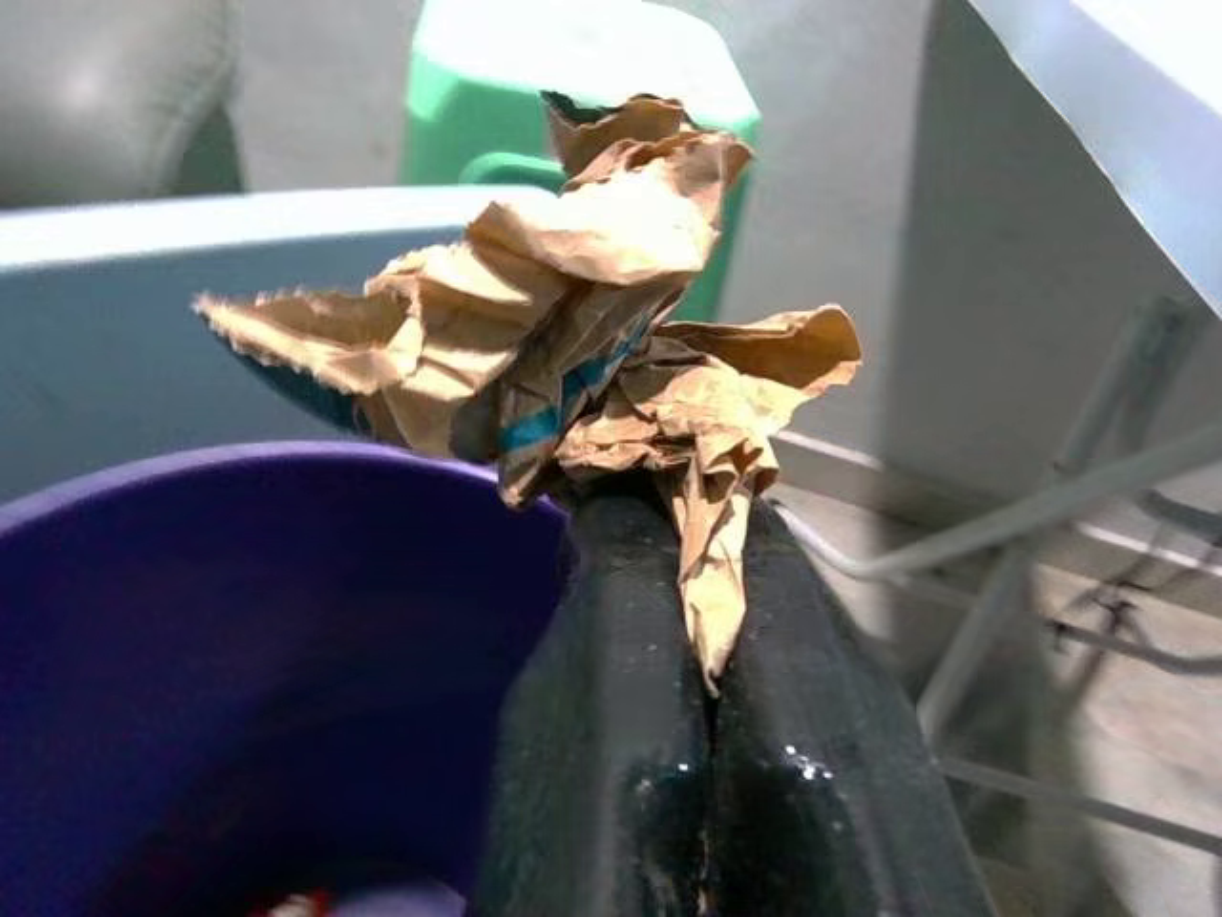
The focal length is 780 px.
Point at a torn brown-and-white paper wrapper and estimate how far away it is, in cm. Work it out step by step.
Position in the image: (516, 348)
Edge pixels: (478, 460), (711, 131)
Size in pixels = √((711 - 478)² + (460 - 131)²) = 403 px
True size ≈ 4.9 cm
Depth = focal length · true size / size in pixels = 780 · 4.9 / 403 = 9.5 cm
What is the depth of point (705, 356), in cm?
9.9
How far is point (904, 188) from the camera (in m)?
0.848
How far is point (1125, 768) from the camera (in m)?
0.910
